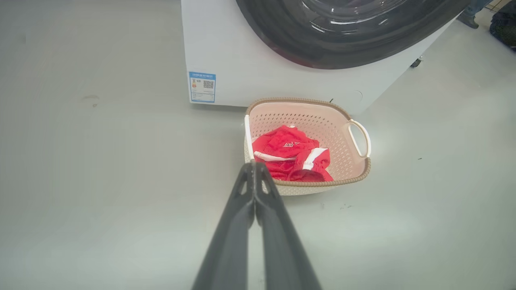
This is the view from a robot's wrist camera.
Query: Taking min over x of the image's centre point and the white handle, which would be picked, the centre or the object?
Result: the centre
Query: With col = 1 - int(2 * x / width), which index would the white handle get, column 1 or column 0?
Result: column 0
